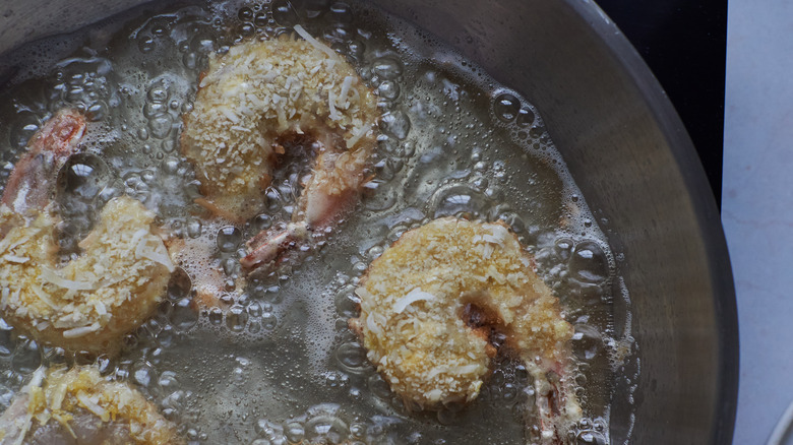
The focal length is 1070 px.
**Quick one: depth of the oil bubble at (83, 176)? Reply in plain English.**
I'd estimate 319 millimeters.

**So how far away from us is the shrimp tail at (273, 247) in this picture? Reply in plain English.**
Roughly 311 millimeters.

**How far does the shredded coconut flake at (64, 281) lie from the point of view of this shot? Reply in plain English.**
Roughly 293 millimeters from the viewpoint.

**Give an estimate of the distance between the breaded shrimp at (275, 125) and the shrimp tail at (273, 247). Reply in plain English.**
35 millimeters or so.

**how far away is the shredded coconut flake at (64, 281) from the oil bubble at (83, 176)
Reply in plain English.**
Just about 40 millimeters.

**Depth estimate for the breaded shrimp at (275, 125), please. Reply in plain English.**
The depth is 309 millimeters.

**Give me the range from the camera to the point at (663, 380). Reply in plain English.**
Close to 309 millimeters.

